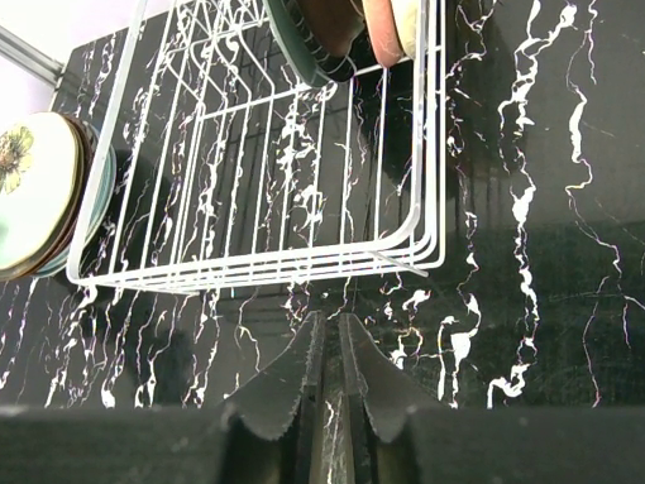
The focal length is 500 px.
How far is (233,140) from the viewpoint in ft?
1.782

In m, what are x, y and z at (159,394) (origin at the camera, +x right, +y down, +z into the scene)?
(-0.155, 0.146, 0.470)

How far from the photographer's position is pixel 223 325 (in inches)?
18.09

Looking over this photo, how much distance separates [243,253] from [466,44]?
273 millimetres

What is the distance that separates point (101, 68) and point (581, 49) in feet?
2.178

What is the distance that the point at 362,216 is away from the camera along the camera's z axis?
42.1cm

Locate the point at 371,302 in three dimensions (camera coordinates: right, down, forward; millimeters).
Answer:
(38, 48, 388)

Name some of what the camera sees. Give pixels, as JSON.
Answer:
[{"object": "white wire dish rack", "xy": [244, 268]}]

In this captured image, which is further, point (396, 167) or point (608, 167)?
point (396, 167)

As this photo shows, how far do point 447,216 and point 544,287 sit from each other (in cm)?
9.1

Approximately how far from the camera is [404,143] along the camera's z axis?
42.5 cm

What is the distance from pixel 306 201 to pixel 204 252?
0.411 feet

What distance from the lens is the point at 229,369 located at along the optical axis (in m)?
0.438

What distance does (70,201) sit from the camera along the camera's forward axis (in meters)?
0.551

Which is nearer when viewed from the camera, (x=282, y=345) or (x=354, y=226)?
(x=282, y=345)

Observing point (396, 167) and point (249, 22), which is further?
point (249, 22)

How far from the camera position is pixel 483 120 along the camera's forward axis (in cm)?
39.2

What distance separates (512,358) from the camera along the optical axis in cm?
31.9
